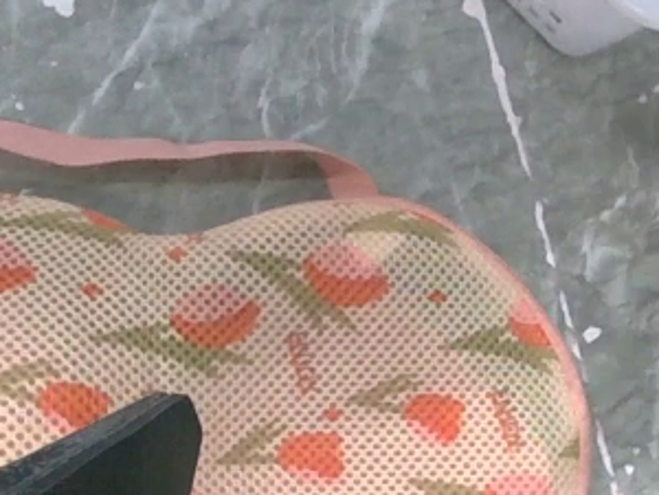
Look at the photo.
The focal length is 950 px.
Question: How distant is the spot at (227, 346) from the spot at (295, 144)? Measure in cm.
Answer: 10.5

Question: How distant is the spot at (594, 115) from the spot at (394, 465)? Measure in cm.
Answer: 19.9

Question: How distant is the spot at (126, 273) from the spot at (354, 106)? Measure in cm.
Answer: 13.4

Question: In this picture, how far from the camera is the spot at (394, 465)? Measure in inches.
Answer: 13.1

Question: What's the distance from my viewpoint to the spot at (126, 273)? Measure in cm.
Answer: 33.6

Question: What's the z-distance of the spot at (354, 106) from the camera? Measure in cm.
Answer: 41.8

